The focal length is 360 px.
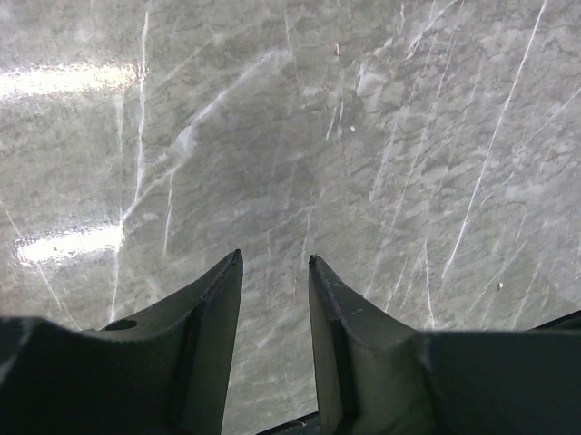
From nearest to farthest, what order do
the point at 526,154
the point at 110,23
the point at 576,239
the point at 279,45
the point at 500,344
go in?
the point at 500,344 → the point at 110,23 → the point at 279,45 → the point at 526,154 → the point at 576,239

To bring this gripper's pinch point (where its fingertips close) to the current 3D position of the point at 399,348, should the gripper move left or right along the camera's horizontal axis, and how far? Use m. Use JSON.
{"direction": "right", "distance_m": 0.018}

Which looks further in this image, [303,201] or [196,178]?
[303,201]

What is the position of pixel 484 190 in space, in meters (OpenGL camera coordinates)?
(0.180, 0.027, -0.326)

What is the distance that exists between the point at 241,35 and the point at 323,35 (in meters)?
0.057

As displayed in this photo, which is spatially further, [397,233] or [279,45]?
[397,233]

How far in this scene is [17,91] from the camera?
194 millimetres

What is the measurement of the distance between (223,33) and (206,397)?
0.208 m

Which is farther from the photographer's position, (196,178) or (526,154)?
(526,154)

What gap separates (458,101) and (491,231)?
0.439 feet

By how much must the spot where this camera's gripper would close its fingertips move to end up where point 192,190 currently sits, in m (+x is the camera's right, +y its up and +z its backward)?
(-0.060, 0.037, -0.090)

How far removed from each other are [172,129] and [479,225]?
0.285 meters

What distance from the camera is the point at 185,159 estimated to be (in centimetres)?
23.3

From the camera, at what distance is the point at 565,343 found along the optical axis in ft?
0.108

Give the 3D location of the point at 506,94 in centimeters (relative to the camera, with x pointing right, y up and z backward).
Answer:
(18.8, 10.8, -30.4)

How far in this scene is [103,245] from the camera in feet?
0.755

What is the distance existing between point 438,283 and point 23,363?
0.352 m

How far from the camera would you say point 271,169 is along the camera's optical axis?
254mm

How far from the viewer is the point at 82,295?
0.234m

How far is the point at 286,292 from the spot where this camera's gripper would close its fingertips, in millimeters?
142

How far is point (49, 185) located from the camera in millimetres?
211

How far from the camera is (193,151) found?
233 millimetres

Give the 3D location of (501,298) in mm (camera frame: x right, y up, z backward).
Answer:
(227, -84, -376)

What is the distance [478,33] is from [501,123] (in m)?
0.080

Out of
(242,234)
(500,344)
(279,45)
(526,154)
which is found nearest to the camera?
(500,344)

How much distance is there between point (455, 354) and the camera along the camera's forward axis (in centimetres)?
3.2

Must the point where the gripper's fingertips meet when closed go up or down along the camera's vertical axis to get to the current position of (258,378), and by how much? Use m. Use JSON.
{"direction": "down", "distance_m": 0.117}
